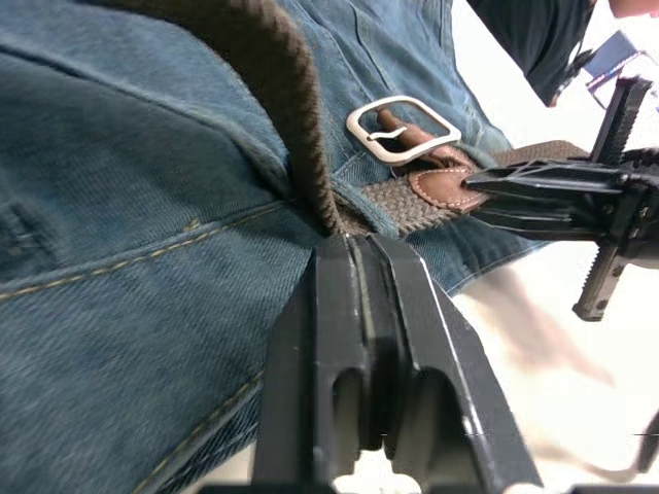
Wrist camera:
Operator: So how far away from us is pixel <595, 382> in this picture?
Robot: 242 mm.
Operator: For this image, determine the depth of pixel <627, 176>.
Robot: 174 mm.
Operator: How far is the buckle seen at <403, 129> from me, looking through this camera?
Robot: 195 mm.
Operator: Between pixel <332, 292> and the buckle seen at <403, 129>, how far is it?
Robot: 148 mm.
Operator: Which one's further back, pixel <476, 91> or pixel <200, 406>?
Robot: Pixel <476, 91>.
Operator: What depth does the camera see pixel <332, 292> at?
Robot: 67 mm.
